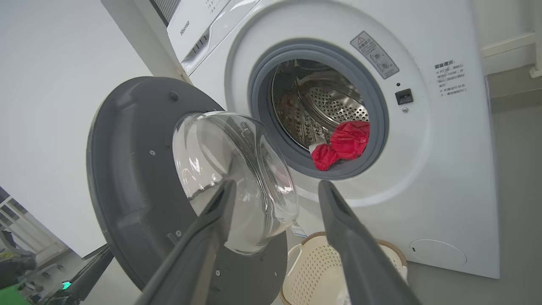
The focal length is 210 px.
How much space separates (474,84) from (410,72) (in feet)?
0.24

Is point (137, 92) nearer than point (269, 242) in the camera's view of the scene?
Yes

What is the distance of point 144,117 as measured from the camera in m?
0.24

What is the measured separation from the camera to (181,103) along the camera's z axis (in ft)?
0.97

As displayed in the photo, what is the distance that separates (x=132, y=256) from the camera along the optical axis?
191mm

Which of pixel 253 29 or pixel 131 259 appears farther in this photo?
pixel 253 29

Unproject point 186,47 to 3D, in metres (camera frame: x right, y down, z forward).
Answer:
(-0.211, -0.263, 0.517)

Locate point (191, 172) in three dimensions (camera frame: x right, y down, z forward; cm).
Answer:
(-9.9, 2.5, 26.0)

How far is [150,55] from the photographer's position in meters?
1.51

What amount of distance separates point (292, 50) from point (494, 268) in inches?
22.10

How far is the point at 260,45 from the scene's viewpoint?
402mm

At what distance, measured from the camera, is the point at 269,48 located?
1.301 feet

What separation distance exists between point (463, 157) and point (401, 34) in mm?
199

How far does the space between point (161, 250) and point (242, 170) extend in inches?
5.81

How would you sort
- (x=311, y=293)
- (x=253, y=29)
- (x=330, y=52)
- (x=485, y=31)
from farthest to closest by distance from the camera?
(x=485, y=31) > (x=311, y=293) > (x=253, y=29) > (x=330, y=52)

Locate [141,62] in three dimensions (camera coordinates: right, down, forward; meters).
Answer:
(-0.908, -0.633, 1.438)

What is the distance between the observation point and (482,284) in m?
0.41

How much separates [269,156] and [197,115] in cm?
13.7

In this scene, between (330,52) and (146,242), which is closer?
(146,242)

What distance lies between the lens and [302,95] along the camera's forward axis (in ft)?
2.54

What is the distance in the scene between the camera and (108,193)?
20.2cm

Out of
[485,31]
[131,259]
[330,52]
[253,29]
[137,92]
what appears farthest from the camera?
[485,31]

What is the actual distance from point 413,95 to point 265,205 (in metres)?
0.28
